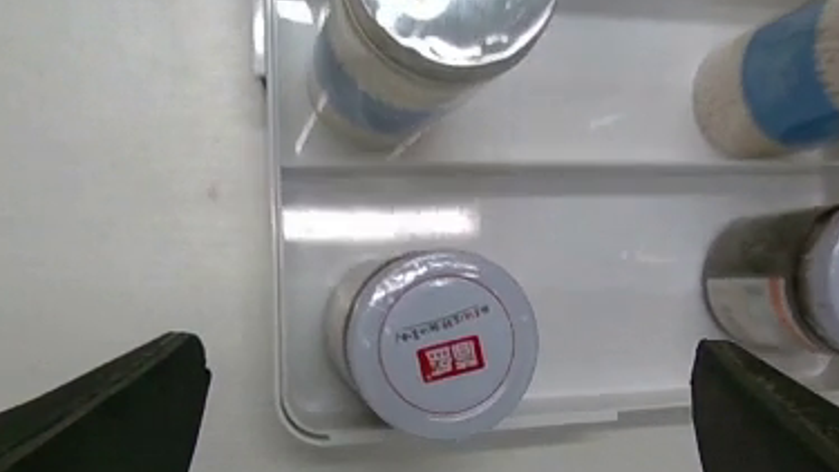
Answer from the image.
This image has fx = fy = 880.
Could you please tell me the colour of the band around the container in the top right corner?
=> Blue
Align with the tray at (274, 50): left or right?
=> left
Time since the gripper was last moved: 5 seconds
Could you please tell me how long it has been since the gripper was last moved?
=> It has been 5 seconds since the gripper was last moved.
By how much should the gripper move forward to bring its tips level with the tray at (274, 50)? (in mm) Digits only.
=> 187
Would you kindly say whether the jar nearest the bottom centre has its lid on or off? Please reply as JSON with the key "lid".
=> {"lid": "on"}
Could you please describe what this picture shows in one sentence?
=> Seen from above between two dark gripper fingers, several jars and containers sit in a divided, light-coloured tray on a pale surface.
